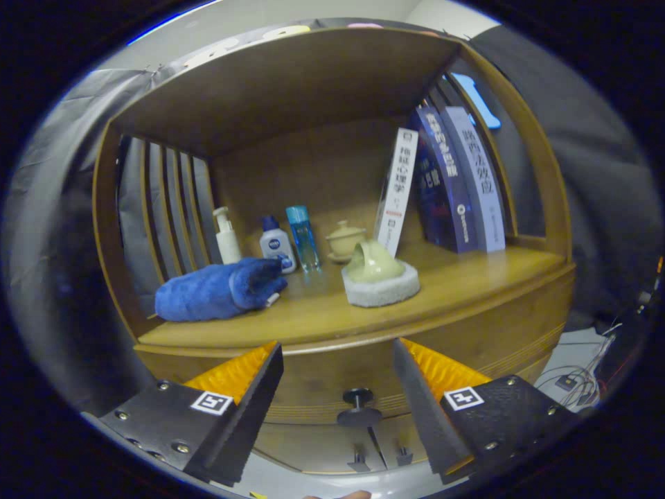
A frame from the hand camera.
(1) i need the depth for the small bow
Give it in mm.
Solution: This image doesn't seem to have a small bow in it.
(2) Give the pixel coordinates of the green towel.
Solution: There isn't a green towel in this view.
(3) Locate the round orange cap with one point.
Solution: I don't see any round orange cap in this image.
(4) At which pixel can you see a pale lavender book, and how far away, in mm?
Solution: <479, 181>, 246 millimeters
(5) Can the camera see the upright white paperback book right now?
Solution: Yes
